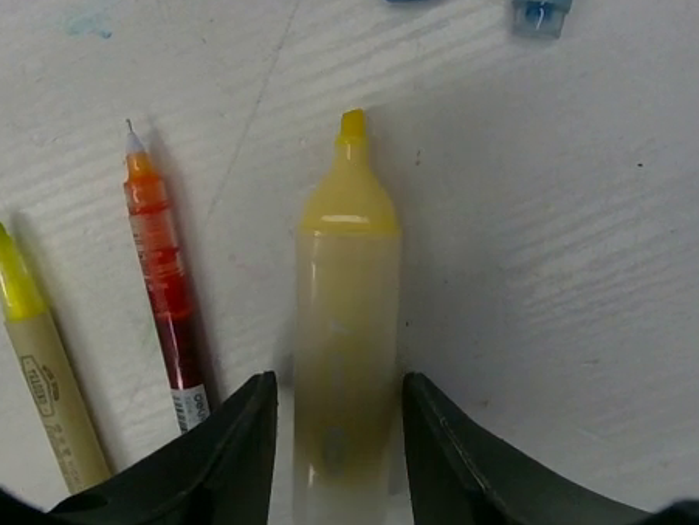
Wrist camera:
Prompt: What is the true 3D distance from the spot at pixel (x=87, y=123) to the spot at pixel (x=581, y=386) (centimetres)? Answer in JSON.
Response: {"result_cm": 13.6}

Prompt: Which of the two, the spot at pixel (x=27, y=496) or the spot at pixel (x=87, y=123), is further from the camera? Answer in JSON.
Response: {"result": "spot at pixel (x=27, y=496)"}

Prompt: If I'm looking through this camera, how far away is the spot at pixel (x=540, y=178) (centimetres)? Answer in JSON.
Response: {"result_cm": 13.7}

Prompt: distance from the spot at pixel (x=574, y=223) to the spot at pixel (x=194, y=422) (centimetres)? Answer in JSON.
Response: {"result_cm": 10.4}

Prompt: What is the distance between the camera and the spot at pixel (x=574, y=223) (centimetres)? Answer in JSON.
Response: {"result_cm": 13.8}

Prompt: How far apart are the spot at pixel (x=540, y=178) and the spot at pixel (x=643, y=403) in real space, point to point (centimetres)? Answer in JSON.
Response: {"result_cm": 6.0}

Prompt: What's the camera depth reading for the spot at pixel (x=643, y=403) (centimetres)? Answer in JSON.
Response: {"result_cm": 14.6}

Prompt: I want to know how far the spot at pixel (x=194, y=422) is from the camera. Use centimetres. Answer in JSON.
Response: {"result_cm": 15.4}

